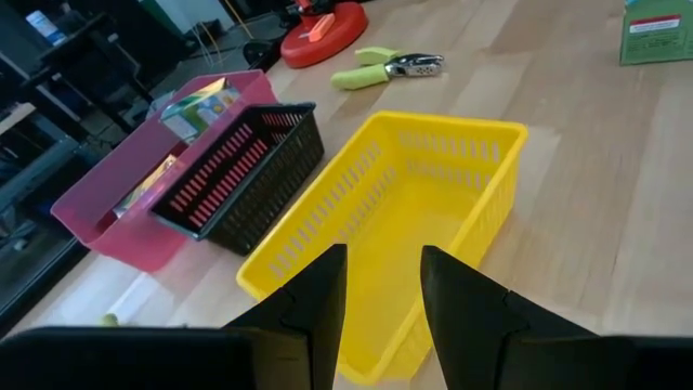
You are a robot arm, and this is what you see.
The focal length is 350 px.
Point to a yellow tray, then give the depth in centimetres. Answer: (455, 163), 23.8 centimetres
